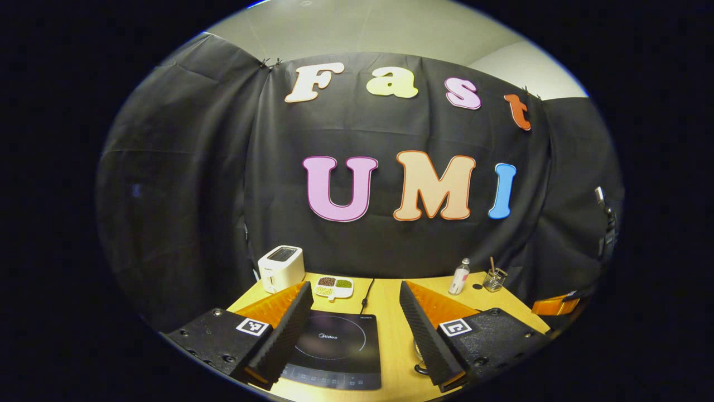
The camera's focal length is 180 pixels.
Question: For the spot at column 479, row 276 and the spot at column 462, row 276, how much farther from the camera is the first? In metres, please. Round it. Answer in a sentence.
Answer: How much farther the spot at column 479, row 276 is than the spot at column 462, row 276 from the camera: 0.15 m.

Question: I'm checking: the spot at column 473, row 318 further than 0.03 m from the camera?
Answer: Yes.

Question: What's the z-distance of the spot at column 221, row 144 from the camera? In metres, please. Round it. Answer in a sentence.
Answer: Measured from the camera, the spot at column 221, row 144 is 0.57 m away.

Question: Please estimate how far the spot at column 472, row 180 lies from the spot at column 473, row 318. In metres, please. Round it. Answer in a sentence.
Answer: The distance separating the spot at column 472, row 180 and the spot at column 473, row 318 is roughly 0.76 m.

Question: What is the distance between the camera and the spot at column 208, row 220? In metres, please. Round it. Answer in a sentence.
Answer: The depth of the spot at column 208, row 220 is 0.56 m.

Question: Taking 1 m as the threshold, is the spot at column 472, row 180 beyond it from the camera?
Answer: No.

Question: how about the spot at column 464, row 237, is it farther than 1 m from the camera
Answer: No.

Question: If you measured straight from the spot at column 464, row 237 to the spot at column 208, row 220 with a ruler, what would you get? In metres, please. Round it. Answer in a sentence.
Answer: The distance separating the spot at column 464, row 237 and the spot at column 208, row 220 is roughly 1.12 m.

